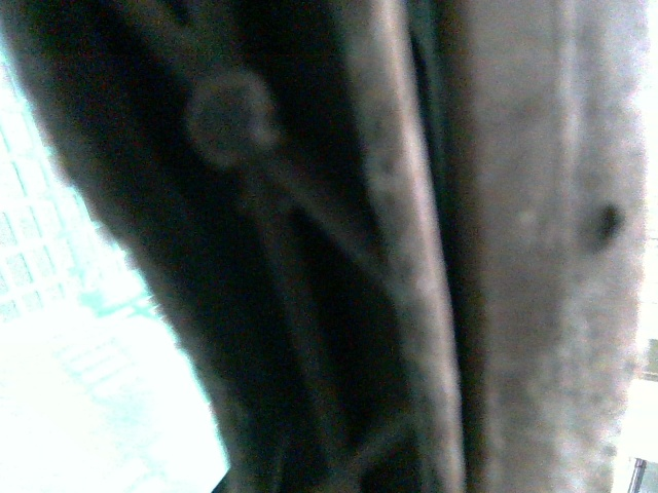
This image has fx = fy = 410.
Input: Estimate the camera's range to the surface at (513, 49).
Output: About 5.7 centimeters.
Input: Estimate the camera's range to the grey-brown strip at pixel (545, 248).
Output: About 6.8 centimeters.
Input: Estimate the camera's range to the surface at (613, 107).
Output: About 6.1 centimeters.
